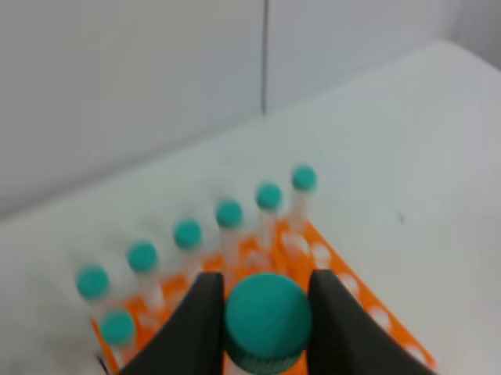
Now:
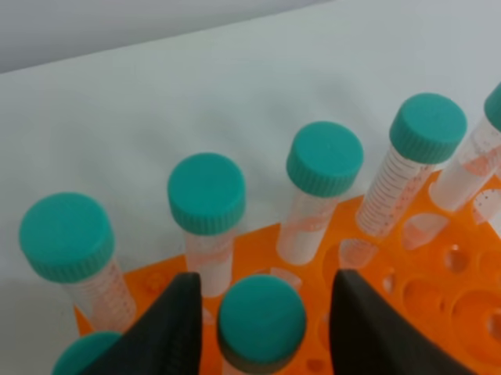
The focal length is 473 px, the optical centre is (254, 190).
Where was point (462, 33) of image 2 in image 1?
[293, 149]
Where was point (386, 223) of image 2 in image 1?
[232, 259]
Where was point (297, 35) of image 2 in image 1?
[196, 165]
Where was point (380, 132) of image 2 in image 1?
[248, 214]
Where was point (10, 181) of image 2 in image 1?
[39, 277]
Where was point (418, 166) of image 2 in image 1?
[229, 231]
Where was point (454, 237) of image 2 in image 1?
[273, 261]
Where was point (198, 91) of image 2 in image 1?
[140, 208]
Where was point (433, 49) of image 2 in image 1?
[276, 161]
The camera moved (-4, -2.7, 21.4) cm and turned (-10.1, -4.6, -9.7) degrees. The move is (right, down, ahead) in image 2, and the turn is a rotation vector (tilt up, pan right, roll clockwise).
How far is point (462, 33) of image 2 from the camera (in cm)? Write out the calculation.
Same point in image 1: (293, 149)
Lens distortion: small
Without the rotation = (293, 149) rotated by (10.1, 4.6, 9.7) degrees = (347, 73)
Parallax in x = 347 - 462 = -115 px
Pixels from centre = 347 - 254 = 93 px
Depth = (focal length * move right - pixels from centre * move ahead) / parallax = (473 * (-4) - 93 * 21.4) / (-115) = (-1892 - 1990.2) / (-115) = -3882.2 / (-115) = 33.8 cm
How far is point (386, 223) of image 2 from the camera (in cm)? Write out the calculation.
Same point in image 1: (232, 259)
Lens distortion: small
Without the rotation = (232, 259) rotated by (10.1, 4.6, 9.7) degrees = (266, 174)
Parallax in x = 266 - 386 = -120 px
Pixels from centre = 266 - 254 = 12 px
Depth = (focal length * move right - pixels from centre * move ahead) / parallax = (473 * (-4) - 12 * 21.4) / (-120) = (-1892 - 256.8) / (-120) = -2148.8 / (-120) = 17.9 cm
